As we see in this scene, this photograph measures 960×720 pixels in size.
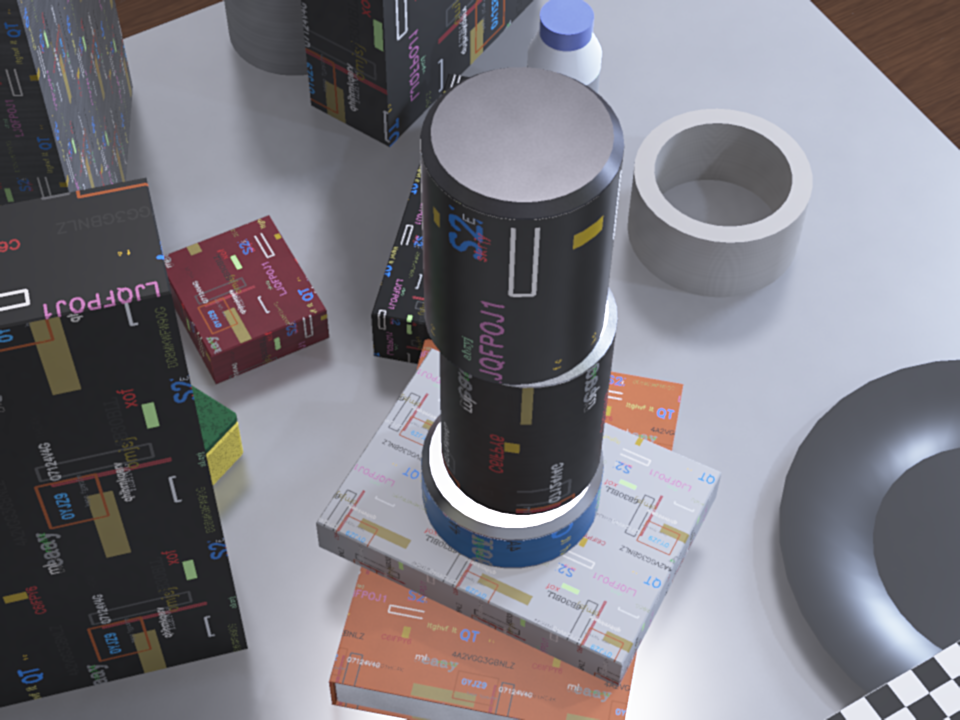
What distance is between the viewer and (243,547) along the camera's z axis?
0.882m

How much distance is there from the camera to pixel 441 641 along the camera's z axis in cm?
82.4

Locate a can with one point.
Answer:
(518, 222)

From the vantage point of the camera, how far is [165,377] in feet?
2.165

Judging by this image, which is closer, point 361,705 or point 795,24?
point 361,705

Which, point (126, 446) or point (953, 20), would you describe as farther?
point (953, 20)

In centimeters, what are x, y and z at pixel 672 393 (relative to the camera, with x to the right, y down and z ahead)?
(9.9, 1.7, 90.8)

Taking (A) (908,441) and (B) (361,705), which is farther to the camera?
(A) (908,441)

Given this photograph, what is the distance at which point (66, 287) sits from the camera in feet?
2.041

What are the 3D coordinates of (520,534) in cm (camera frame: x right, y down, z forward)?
(1.8, 7.9, 79.2)

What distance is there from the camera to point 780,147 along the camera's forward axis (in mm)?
979

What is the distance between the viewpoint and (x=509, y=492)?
2.543 feet

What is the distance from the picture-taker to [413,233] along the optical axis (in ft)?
3.124

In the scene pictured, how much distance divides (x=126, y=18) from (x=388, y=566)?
1338 mm

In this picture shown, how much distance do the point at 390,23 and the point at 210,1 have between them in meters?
1.129

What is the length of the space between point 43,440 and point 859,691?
40.7 cm

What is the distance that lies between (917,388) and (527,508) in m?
0.258

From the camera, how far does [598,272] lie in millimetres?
664
